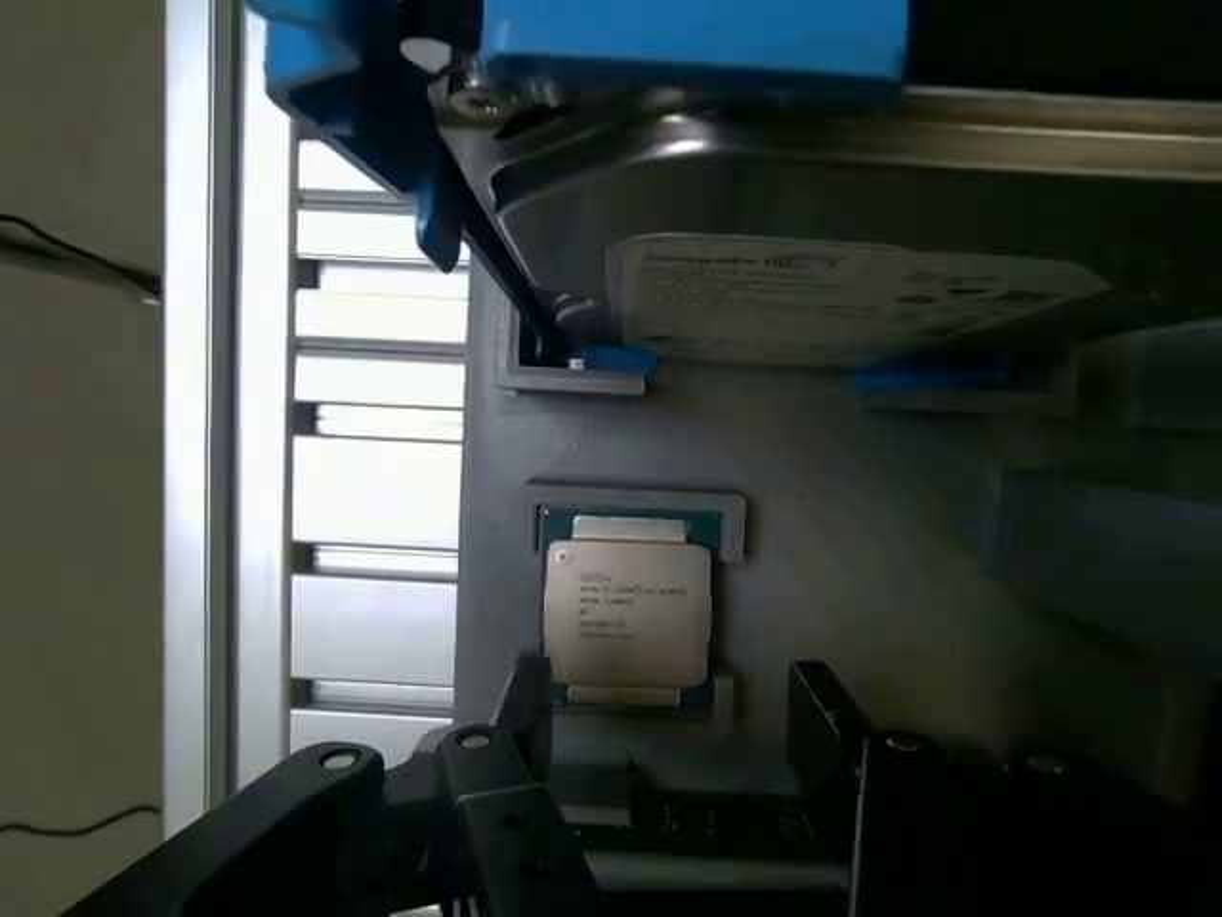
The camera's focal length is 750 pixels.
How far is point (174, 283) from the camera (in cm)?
20.0
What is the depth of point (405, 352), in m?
0.204
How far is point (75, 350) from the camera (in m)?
1.006
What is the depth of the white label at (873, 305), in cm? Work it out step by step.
True size: about 6.1 cm
Edge pixels: (614, 293), (1039, 314)
Apparent size = sqrt((1039 - 614)^2 + (314 - 293)^2) = 426 px
Depth = focal length * true size / apparent size = 750 * 6.1 / 426 = 10.7 cm
